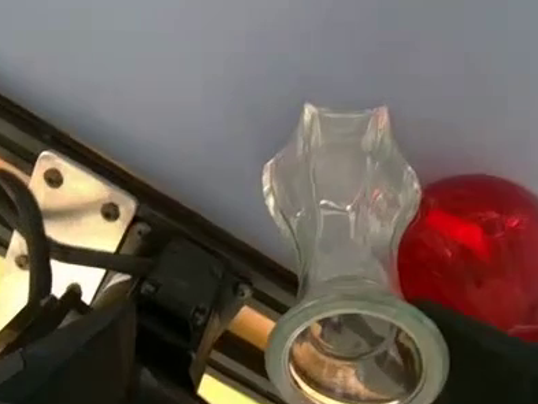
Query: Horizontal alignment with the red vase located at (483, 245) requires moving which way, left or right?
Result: Right
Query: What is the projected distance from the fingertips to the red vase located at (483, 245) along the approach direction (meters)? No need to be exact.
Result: ~0.05 m
